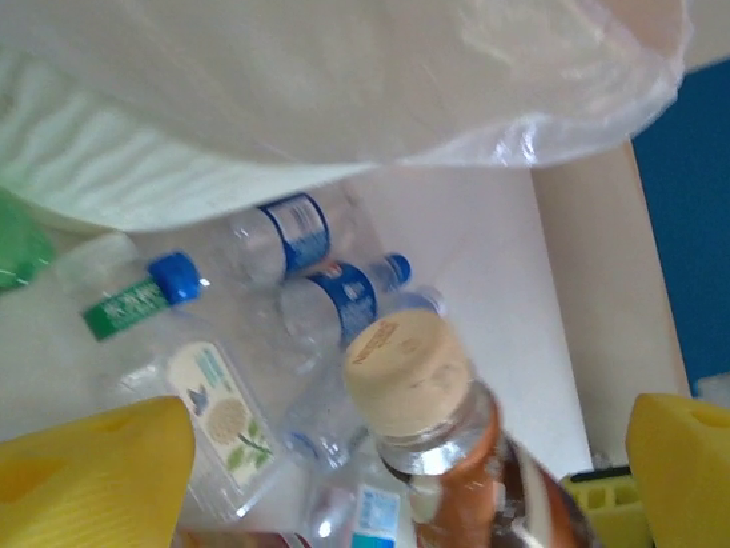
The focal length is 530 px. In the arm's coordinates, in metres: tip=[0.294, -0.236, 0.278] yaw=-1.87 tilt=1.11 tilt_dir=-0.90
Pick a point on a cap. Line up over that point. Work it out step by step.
Cap: at (406, 367)
Where the gripper would land: (11, 433)
Gap right in the image ≈ 0.025 m
Gap up in the image ≈ 0.013 m
Image right, in the arm's axes = (cos(yaw), sin(yaw)) = (cos(-1.87), sin(-1.87)) = (-0.295, -0.956)
Image up, in the arm's axes = (-sin(yaw), cos(yaw)) = (0.956, -0.295)
Move = gap right · image right + gap up · image up = 0.025 · (-0.295, -0.956) + 0.013 · (0.956, -0.295) = (0.005, -0.028) m
New position = tip + move = (0.294, -0.236) + (0.005, -0.028) = (0.299, -0.264) m
Length of the move = √(0.005² + (-0.028)²) = 0.028 m
Lined up before the move (within 0.02 m)? 0.028 ≥ 0.02, so no
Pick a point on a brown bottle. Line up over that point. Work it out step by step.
Brown bottle: at (481, 494)
Where the gripper would land: (11, 433)
Gap right in the image ≈ 0.056 m
Gap up in the image ≈ -0.017 m
Image right, in the arm's axes = (cos(yaw), sin(yaw)) = (cos(-1.87), sin(-1.87)) = (-0.295, -0.956)
Image up, in the arm's axes = (-sin(yaw), cos(yaw)) = (0.956, -0.295)
Move = gap right · image right + gap up · image up = 0.056 · (-0.295, -0.956) + (-0.017) · (0.956, -0.295) = (-0.033, -0.049) m
New position = tip + move = (0.294, -0.236) + (-0.033, -0.049) = (0.261, -0.285) m
Length of the move = √((-0.033)² + (-0.049)²) = 0.059 m
Lined up before the move (within 0.02 m)? 0.059 ≥ 0.02, so no
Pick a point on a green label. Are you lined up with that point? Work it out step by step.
Green label: at (137, 302)
Where the gripper would land: (11, 433)
Gap right in the image ≈ 0.032 m
Gap up in the image ≈ 0.063 m
Image right, in the arm's axes = (cos(yaw), sin(yaw)) = (cos(-1.87), sin(-1.87)) = (-0.295, -0.956)
Image up, in the arm's axes = (-sin(yaw), cos(yaw)) = (0.956, -0.295)
Move = gap right · image right + gap up · image up = 0.032 · (-0.295, -0.956) + 0.063 · (0.956, -0.295) = (0.051, -0.049) m
New position = tip + move = (0.294, -0.236) + (0.051, -0.049) = (0.345, -0.285) m
Length of the move = √(0.051² + (-0.049)²) = 0.071 m
Lined up (within 0.02 m)? 0.071 ≥ 0.02, so no
